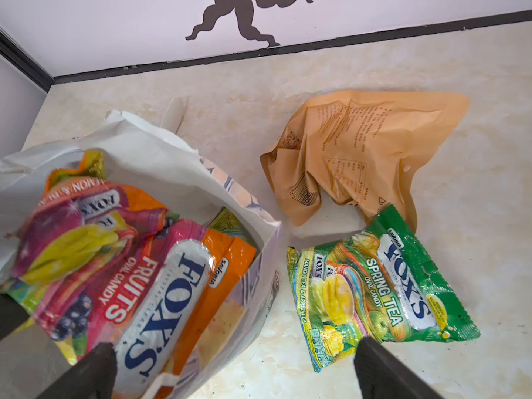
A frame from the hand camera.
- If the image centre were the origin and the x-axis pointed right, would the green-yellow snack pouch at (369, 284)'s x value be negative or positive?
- Positive.
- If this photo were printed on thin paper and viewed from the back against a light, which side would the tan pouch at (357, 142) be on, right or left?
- Left.
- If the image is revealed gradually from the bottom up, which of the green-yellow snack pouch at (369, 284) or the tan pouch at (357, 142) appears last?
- The tan pouch.
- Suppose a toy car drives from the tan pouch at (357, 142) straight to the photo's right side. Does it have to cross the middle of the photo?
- No.
